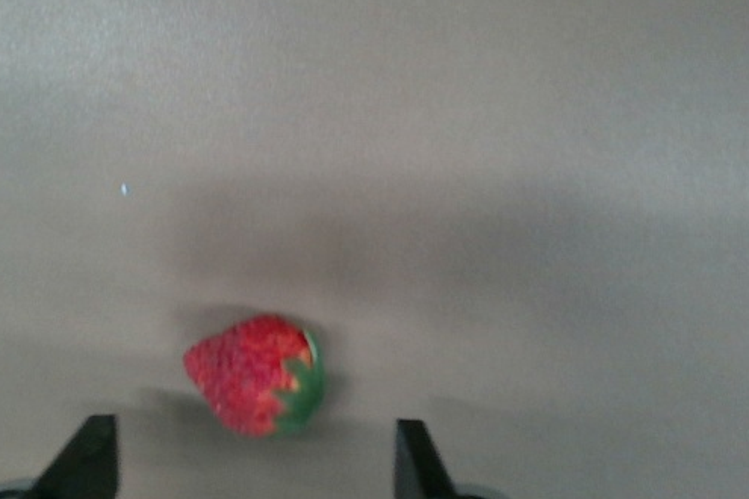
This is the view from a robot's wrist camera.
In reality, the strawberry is 3.2 cm wide.
